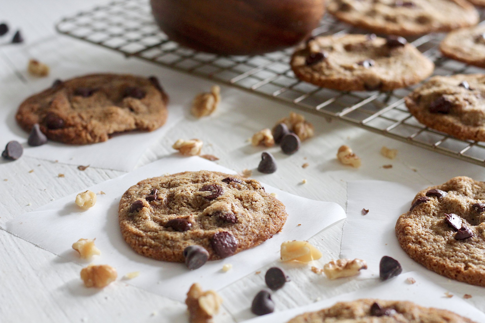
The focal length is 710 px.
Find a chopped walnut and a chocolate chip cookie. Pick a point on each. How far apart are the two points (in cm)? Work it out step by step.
Chopped walnut: pixel (344, 268), depth ≈ 29.0 cm
Chocolate chip cookie: pixel (198, 215), depth ≈ 30.9 cm
Offset in the image plane ≈ 6.4 cm
Depth offset = 30.9 − 29.0 = 1.9 cm
Distance = √(offset in the image plane² + depth offset²) = √(6.4² + 1.9²) = 6.7 cm
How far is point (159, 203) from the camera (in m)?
0.32
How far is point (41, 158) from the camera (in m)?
0.37
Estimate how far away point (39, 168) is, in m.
0.36
